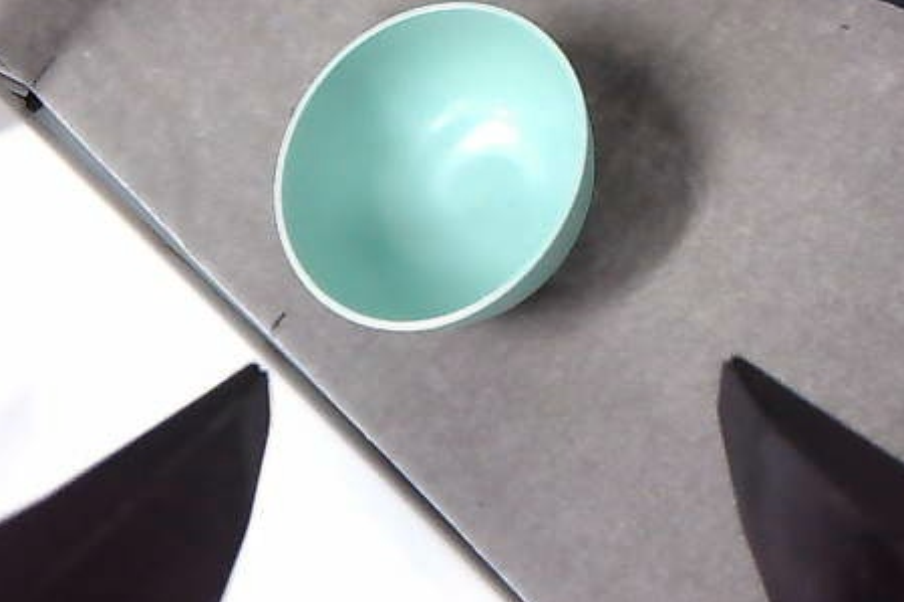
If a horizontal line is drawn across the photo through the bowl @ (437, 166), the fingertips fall below it.
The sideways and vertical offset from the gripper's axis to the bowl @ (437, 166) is 0.022 metres left and 0.058 metres down.
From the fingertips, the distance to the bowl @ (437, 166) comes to 0.246 metres.
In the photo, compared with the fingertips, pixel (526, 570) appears lower.
